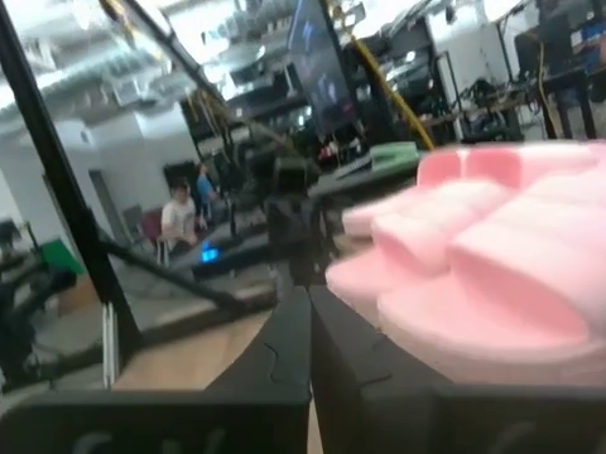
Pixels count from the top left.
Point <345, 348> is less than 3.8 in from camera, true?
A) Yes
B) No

A

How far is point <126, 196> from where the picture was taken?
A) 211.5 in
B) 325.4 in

A

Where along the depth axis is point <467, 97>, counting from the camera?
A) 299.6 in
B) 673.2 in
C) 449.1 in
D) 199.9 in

D

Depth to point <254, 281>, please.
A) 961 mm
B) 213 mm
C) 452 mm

A

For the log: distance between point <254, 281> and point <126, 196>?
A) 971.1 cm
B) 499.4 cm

B

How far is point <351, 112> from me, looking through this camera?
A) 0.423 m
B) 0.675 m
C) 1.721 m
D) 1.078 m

D

